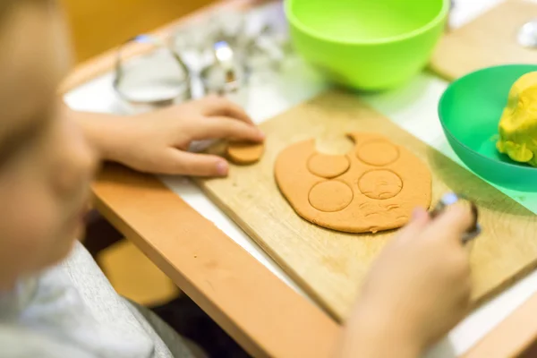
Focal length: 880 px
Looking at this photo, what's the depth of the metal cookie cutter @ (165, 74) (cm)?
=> 95.7 cm from the camera.
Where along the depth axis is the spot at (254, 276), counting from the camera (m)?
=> The camera is 0.758 m from the spot at (254, 276).
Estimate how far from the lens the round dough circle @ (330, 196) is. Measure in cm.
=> It's about 80.2 cm away.
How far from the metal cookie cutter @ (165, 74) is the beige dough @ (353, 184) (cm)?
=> Looks like 26.8 cm.
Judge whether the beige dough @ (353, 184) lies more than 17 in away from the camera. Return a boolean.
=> true
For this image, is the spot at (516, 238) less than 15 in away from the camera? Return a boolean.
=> false
